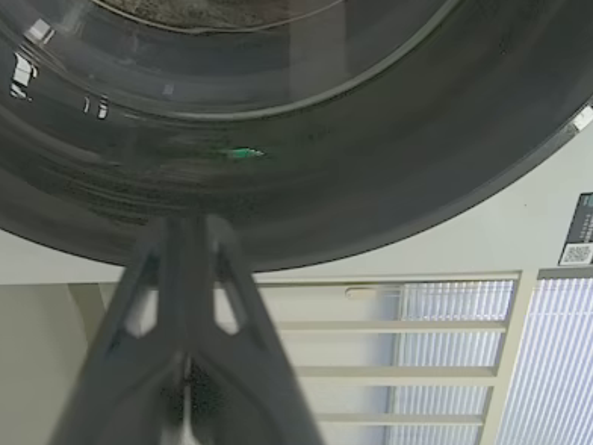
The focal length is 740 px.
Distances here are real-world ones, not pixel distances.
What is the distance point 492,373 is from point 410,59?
3.794 ft

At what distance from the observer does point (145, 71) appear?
38.4cm

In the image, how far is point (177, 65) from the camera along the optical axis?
385 millimetres

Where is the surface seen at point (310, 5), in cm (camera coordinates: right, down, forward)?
(0.8, -11.1, 37.0)

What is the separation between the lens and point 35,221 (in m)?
0.39

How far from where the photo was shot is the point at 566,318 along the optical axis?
1.36 m

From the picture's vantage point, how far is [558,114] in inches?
14.63

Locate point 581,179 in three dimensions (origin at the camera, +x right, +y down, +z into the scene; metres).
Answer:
(0.165, -0.028, 0.459)

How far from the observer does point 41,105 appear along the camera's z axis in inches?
14.38

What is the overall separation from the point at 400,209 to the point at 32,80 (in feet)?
0.67

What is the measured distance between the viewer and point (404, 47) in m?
0.37

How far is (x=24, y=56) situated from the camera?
0.36m

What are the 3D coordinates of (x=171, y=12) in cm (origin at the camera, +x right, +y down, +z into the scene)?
(-6.4, -11.0, 37.3)

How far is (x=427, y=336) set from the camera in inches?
54.84
